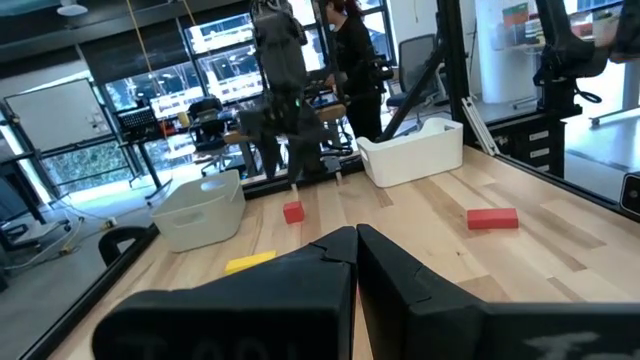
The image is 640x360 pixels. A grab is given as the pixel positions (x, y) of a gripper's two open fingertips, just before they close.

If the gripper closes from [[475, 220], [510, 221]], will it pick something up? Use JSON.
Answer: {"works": false, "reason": "too_narrow"}

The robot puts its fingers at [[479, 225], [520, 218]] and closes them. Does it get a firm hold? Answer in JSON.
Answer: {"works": false, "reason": "finger_hits_object"}

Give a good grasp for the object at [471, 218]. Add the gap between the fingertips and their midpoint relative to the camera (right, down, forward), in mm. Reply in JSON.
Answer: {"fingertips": [[461, 220], [526, 221]], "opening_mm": 79, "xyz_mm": [227, 51, 433]}

